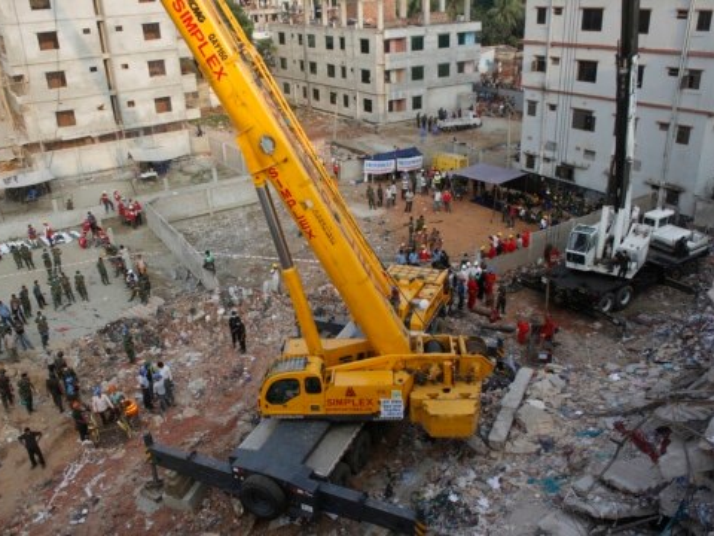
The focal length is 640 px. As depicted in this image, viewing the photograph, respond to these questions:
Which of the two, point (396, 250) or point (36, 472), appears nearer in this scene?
point (36, 472)

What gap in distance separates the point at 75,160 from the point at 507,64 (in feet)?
118

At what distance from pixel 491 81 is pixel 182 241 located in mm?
34991

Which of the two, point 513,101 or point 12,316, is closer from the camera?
point 12,316

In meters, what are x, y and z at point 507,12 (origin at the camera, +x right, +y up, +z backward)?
(12.80, 21.67, -54.42)

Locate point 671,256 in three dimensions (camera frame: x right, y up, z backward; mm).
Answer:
(9282, 330, -19076)

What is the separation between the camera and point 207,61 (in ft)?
32.1

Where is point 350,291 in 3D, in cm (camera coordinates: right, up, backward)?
(-12, -40, -1092)

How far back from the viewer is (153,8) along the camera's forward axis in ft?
111

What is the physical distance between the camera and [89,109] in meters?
33.5

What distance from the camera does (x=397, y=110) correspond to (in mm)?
41570

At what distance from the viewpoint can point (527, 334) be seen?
16.3 m

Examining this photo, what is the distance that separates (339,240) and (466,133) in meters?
31.3

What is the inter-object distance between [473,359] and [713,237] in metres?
15.2

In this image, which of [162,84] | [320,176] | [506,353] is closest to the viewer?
[320,176]

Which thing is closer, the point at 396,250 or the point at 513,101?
the point at 396,250

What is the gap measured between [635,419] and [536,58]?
19526mm

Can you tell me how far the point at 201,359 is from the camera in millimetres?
16492

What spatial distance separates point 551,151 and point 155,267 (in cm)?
1709

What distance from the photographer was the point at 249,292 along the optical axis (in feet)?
63.7

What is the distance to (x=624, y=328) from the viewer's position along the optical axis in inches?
676

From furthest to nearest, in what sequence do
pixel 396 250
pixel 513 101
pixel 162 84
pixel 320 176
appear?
pixel 513 101, pixel 162 84, pixel 396 250, pixel 320 176

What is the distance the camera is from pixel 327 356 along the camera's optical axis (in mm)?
11840
